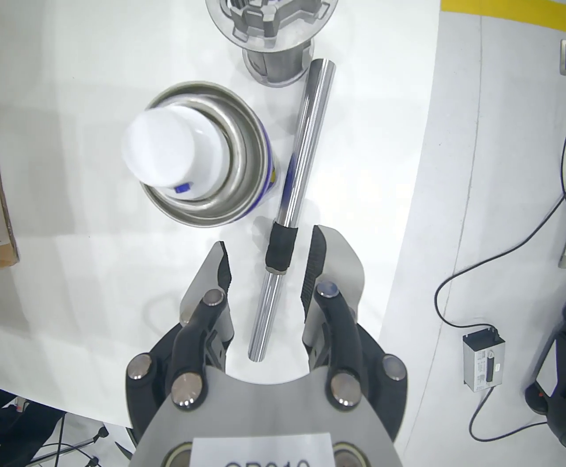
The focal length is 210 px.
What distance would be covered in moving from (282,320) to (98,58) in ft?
0.841

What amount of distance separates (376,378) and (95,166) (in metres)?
0.229

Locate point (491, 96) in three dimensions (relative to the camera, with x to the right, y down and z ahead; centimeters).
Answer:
(66.5, -42.9, 57.9)

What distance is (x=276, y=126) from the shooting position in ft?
0.488

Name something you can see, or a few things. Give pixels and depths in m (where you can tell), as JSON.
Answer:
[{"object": "power adapter", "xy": [482, 361], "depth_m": 0.727}, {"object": "spray can", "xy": [199, 154]}, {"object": "chrome rod", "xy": [301, 146], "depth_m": 0.136}]

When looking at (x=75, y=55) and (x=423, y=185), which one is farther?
(x=423, y=185)

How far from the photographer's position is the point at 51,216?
18.7 centimetres

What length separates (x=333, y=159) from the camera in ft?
0.500

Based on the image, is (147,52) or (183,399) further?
(147,52)

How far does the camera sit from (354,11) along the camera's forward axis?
0.407 ft

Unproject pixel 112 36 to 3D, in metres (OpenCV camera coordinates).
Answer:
(-0.118, -0.146, 0.141)

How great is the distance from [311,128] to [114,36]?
160mm

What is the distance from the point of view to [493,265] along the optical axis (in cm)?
70.4

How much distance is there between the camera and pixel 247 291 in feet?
0.621

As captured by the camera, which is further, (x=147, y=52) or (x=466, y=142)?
(x=466, y=142)

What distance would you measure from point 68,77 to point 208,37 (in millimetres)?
116

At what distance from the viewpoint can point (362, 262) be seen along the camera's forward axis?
0.172 m

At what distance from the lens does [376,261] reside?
170mm
